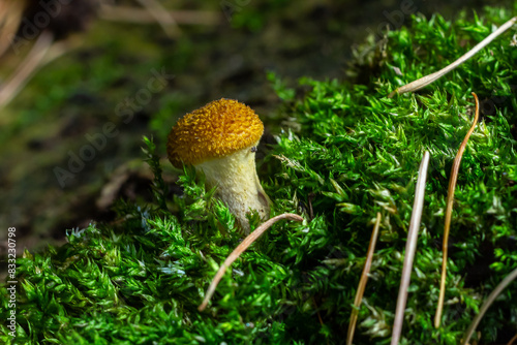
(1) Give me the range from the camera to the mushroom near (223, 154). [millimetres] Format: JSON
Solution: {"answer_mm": 131}
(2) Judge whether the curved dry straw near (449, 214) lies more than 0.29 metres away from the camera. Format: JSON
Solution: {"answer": false}
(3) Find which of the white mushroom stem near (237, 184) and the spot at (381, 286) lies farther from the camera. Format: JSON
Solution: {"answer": "white mushroom stem near (237, 184)"}
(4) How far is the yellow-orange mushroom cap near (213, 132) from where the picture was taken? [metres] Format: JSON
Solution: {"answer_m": 0.129}
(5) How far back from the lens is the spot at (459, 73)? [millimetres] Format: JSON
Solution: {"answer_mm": 151}
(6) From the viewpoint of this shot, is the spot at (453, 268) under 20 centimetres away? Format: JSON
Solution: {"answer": true}
